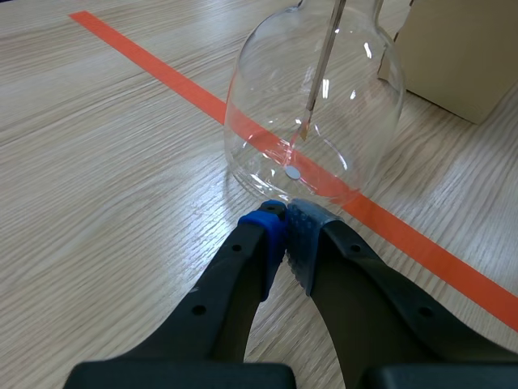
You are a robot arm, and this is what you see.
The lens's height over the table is 0.154 m.
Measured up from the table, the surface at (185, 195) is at 0.000 m.
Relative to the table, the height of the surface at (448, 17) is 0.065 m.
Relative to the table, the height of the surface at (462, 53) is 0.046 m.
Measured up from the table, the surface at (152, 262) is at 0.000 m.
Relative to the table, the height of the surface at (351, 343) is 0.048 m.
